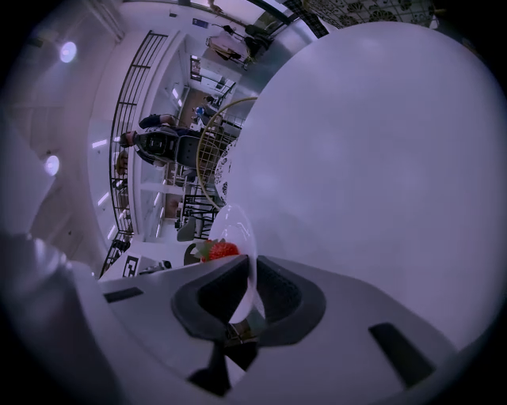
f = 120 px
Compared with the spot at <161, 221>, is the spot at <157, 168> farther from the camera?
no

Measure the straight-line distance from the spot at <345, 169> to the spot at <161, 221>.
I'd say 6.384 m.

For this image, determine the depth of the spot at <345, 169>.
Its depth is about 0.079 m.

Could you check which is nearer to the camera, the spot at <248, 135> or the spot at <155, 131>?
The spot at <248, 135>.

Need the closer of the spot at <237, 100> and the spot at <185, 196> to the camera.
The spot at <237, 100> is nearer the lens.

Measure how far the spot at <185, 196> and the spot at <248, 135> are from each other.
Best guess: 2.555 m.

